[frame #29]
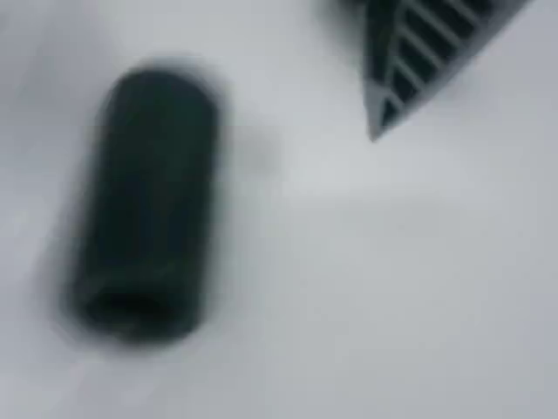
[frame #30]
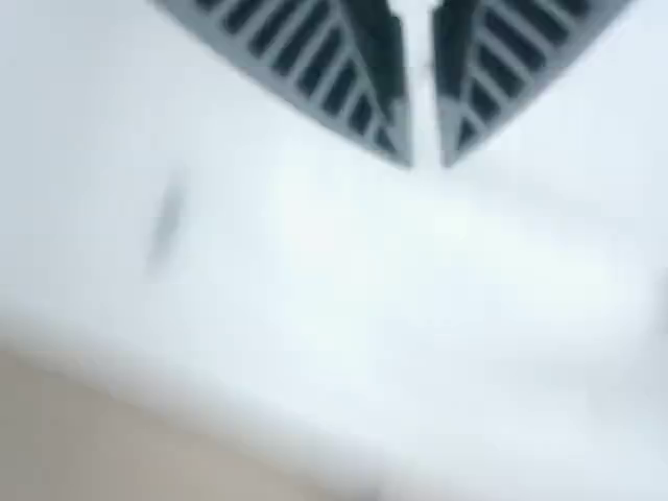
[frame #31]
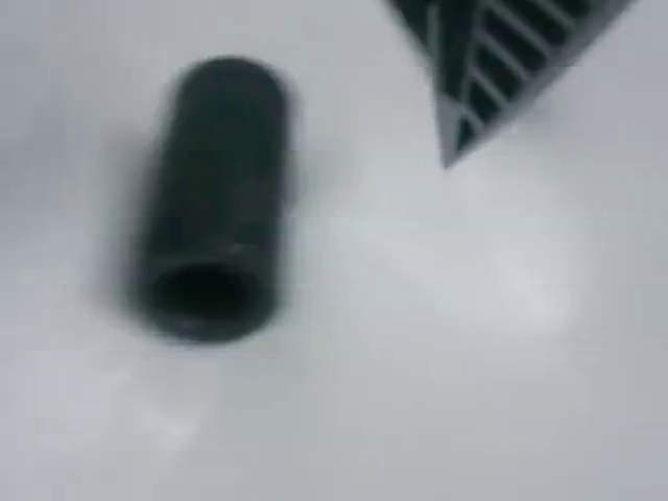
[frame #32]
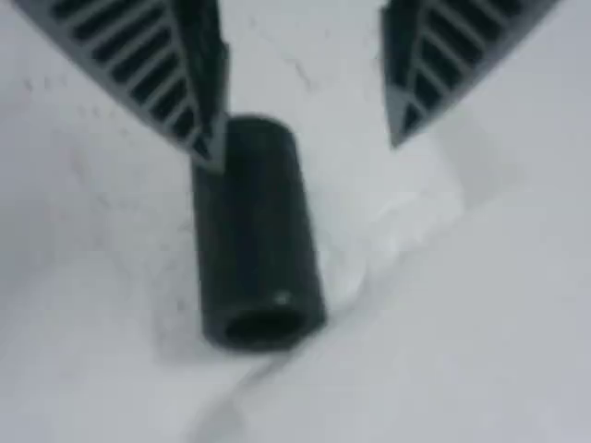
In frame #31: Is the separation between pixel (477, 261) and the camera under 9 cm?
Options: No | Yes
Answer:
No
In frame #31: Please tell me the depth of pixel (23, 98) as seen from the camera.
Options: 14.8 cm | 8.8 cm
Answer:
14.8 cm
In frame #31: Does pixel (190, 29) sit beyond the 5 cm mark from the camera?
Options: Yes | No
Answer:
Yes
